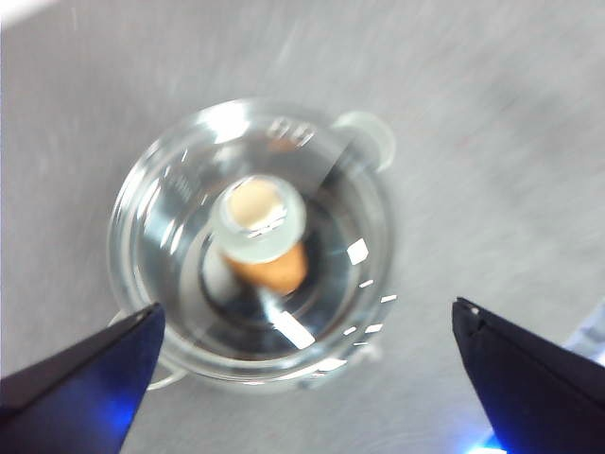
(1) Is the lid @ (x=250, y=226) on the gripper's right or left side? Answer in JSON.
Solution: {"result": "left"}
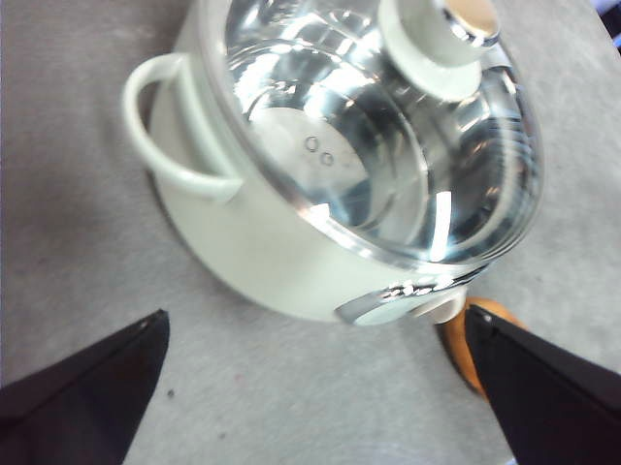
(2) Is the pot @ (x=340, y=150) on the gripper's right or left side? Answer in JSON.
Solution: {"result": "right"}
